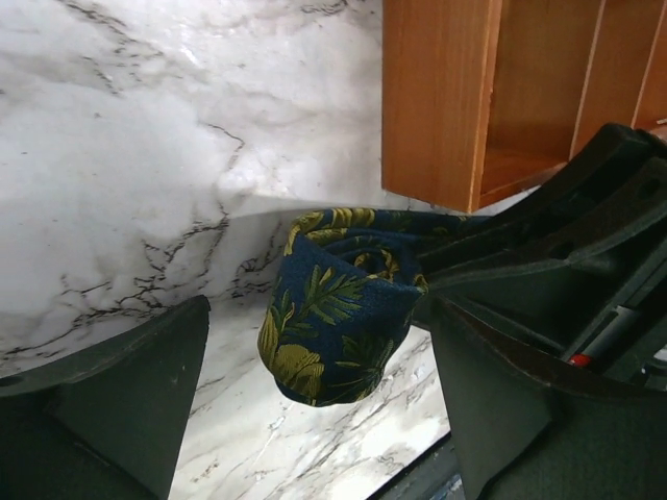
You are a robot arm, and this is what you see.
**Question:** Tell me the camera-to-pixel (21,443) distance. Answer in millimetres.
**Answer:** 61

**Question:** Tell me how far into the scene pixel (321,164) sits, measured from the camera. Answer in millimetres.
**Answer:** 168

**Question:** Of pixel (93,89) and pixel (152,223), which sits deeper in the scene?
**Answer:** pixel (152,223)

